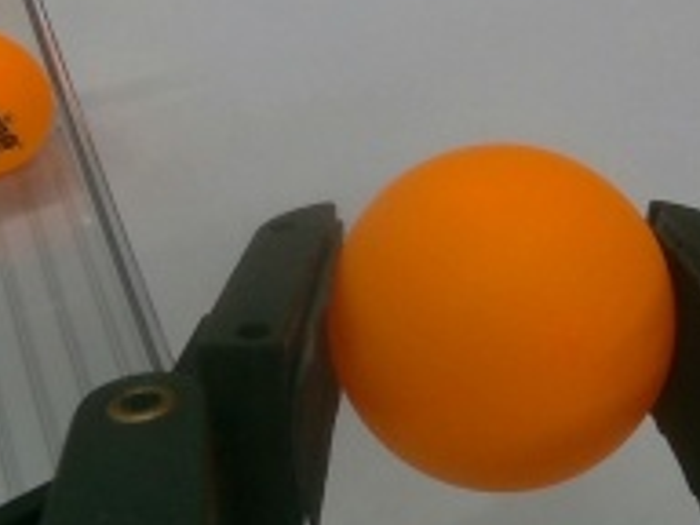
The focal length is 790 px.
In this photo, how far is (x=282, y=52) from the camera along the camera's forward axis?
0.267 meters

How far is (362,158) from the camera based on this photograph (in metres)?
0.245

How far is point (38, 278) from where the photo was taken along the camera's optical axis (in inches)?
8.56

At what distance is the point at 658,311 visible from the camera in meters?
0.072

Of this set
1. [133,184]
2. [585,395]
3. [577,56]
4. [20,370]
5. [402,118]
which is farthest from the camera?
[577,56]

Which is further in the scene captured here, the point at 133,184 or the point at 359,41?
the point at 359,41

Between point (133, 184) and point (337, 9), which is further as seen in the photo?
point (337, 9)

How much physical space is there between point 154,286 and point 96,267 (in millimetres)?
18

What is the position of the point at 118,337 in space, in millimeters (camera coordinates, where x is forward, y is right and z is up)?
(210, -59, -19)

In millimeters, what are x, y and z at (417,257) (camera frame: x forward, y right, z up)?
(73, 6, 1)

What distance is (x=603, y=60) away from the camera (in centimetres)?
27.6

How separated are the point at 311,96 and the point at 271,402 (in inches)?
7.55

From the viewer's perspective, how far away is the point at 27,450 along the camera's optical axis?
0.193 metres

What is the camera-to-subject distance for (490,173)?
76 millimetres

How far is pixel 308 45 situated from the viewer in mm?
269

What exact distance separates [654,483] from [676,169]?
107mm

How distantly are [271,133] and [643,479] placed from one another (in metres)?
0.146

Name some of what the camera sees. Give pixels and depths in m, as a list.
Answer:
- orange ball [501,315]: 0.070 m
